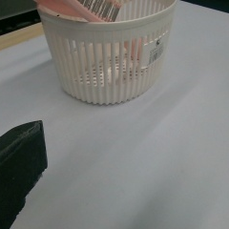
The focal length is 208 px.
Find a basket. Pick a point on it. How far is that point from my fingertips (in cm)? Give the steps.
Where the fingertips would meet: pixel (145, 128), depth ≈ 11.4 cm
Basket: pixel (110, 57), depth ≈ 20.5 cm
Ahead = object depth − fingertip depth = 20.5 − 11.4 = 9.1 cm
Right of the fingertips ≈ -2.7 cm
Down from the fingertips ≈ -6.4 cm
Distance = √(ahead² + right² + down²) = √(9.1² + (-2.7)² + (-6.4)²) = 11.4 cm
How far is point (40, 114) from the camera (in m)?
0.24
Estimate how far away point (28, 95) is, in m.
0.26
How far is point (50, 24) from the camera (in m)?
0.19
